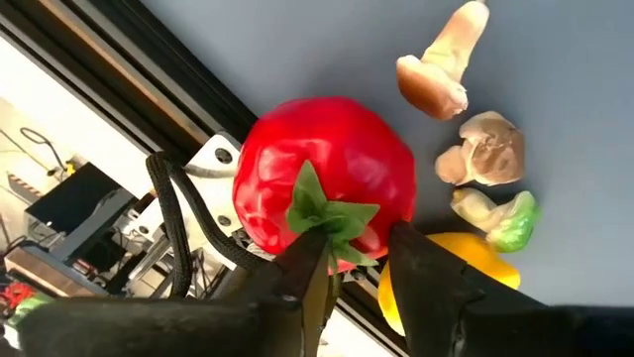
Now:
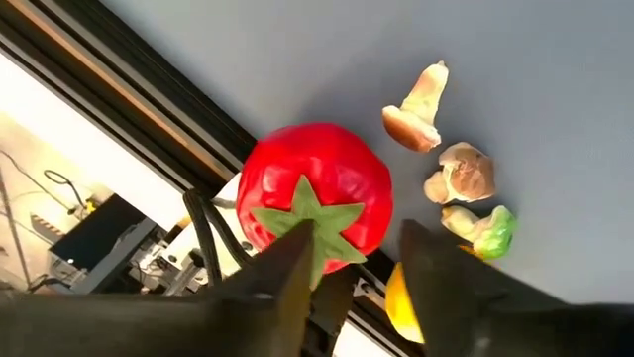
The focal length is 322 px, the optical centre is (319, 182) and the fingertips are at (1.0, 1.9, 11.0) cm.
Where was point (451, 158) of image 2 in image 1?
[477, 130]
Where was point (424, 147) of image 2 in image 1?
[447, 112]
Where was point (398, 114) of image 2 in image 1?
[418, 67]
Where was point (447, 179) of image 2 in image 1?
[468, 156]
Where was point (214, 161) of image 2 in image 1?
[188, 122]
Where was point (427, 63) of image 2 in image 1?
[460, 2]
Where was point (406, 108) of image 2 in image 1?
[429, 59]
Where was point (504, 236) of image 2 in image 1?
[526, 228]
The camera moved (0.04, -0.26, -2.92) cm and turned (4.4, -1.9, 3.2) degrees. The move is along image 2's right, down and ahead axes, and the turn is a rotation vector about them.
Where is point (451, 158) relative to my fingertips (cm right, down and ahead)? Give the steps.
In image 1: (477, 130)
Lens distortion: small
With the camera's turn undone = (477, 130) rotated by (-4.4, 1.9, -3.2) degrees = (486, 145)
Disparity in x = 486 - 451 = 35 px
Pixels from centre = 486 - 319 = 167 px
Depth = (focal length * move right - pixels from centre * move ahead) / disparity = (322 * 0.04 - 167 * (-2.92)) / 35 = (12.88 - (-487.64)) / 35 = 500.52 / 35 = 14.3 cm
Right of the camera = (x - centre x) * depth / focal length = (451 - 319) * 14.3 / 322 = 5.9 cm
Down from the camera = (y - centre y) * depth / focal length = (158 - 182) * 14.3 / 322 = -1.1 cm
Offset = (right, down, depth) - fingertips = (5.9, -1.1, 14.3) - (1.0, 1.9, 11.0) = (4.9, -3.0, 3.3) cm
Would the fingertips close on that exact spot? no
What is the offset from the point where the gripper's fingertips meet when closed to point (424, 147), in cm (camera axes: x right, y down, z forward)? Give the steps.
In image 1: (447, 112)
Lens distortion: small
With the camera's turn undone = (447, 112) rotated by (-4.4, 1.9, -3.2) degrees = (454, 129)
Disparity in x = 454 - 424 = 30 px
Pixels from centre = 454 - 319 = 135 px
Depth = (focal length * move right - pixels from centre * move ahead) / disparity = (322 * 0.04 - 135 * (-2.92)) / 30 = (12.88 - (-394.2)) / 30 = 407.08 / 30 = 13.6 cm
Right of the camera = (x - centre x) * depth / focal length = (424 - 319) * 13.6 / 322 = 4.4 cm
Down from the camera = (y - centre y) * depth / focal length = (147 - 182) * 13.6 / 322 = -1.5 cm
Offset = (right, down, depth) - fingertips = (4.4, -1.5, 13.6) - (1.0, 1.9, 11.0) = (3.4, -3.4, 2.6) cm
Would the fingertips close on that exact spot? no
